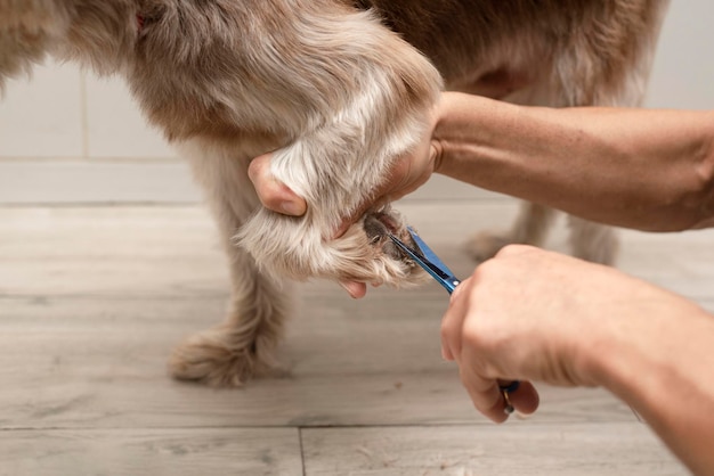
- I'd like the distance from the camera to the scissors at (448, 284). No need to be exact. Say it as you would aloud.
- seventy-eight centimetres
